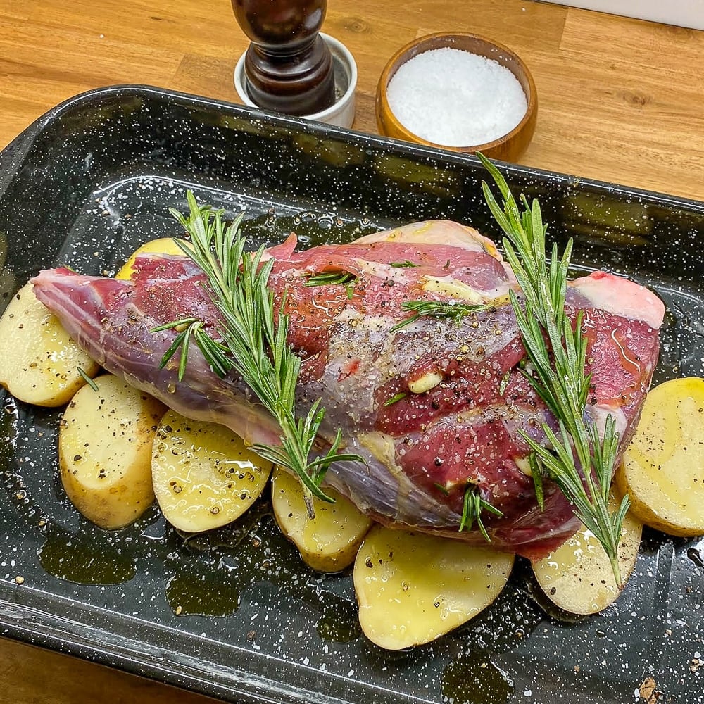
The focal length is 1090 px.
### What's the actual width across the raw meat? (in cm) Round it.
12 cm

### Can I get the width of the potato slice with skin at (423, 584)? (in cm) Round it.
5 cm

### will need to grip the wooden bowl, how wide is it
(in cm) Round it.
9 cm

### Could you estimate how far the raw meat is from the camera? (in cm) Round it.
45 cm

### What is the longest dimension of the rosemary sprig at (558, 372)? (in cm) Round it.
18 cm

### Next: overall length of the raw meat. (in cm) Round it.
26 cm

### I'd like the real length of the potato slice with skin at (423, 584), please. (in cm) Round it.
7 cm

